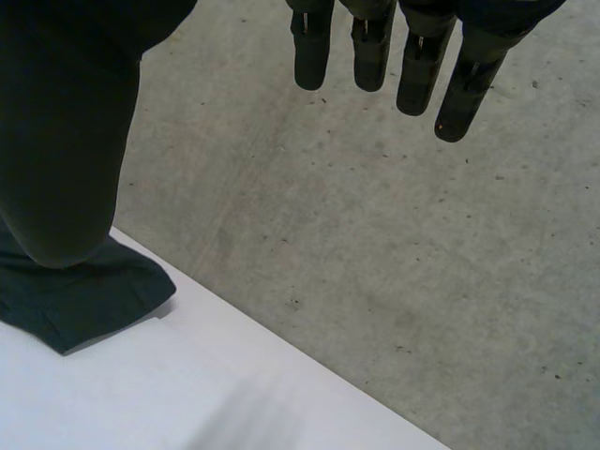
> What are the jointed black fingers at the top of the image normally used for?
Grasping and handling objects
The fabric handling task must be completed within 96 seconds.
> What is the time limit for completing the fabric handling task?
The time limit is 96 seconds.
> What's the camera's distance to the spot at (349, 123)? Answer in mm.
651 millimeters.
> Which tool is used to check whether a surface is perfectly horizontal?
A spirit level
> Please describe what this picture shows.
The picture shows the dark fingers of a robotic hand above a grey, speckled floor, with a piece of dark fabric resting on a white surface at the lower left.
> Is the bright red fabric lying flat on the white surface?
The fabric on the white surface is dark green, not bright red.
